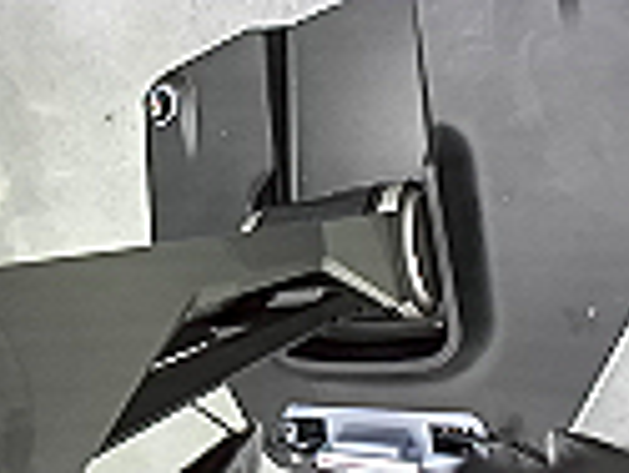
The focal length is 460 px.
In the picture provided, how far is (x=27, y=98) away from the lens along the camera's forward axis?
127.1 centimetres

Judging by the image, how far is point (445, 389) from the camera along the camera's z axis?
0.41m

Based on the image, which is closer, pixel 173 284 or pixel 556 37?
pixel 173 284

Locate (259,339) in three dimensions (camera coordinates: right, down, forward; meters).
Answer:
(-0.036, 0.069, 0.307)

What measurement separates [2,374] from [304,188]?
0.44m

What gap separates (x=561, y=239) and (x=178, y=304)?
31.0cm

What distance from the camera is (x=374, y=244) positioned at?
354 millimetres

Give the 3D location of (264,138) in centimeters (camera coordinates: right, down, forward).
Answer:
(-6.0, -11.9, 55.7)

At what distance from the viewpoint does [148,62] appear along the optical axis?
1035 millimetres

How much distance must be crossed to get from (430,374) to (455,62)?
0.969 ft

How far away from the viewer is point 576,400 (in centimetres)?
36.1

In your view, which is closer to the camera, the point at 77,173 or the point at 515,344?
the point at 515,344

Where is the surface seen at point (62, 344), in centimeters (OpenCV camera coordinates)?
(-9.5, 4.1, 17.9)

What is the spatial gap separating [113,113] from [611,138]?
41.78 inches

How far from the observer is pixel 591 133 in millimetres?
358

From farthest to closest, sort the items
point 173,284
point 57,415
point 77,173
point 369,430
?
point 77,173 > point 369,430 > point 173,284 > point 57,415

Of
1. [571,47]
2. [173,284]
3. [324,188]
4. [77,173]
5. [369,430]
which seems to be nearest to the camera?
[173,284]

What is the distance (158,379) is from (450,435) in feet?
0.98

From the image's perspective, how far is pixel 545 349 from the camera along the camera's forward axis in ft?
1.21

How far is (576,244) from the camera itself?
0.36 metres

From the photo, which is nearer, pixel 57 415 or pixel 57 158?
pixel 57 415

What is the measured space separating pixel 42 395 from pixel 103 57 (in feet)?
3.73

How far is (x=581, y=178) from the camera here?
36.0 cm
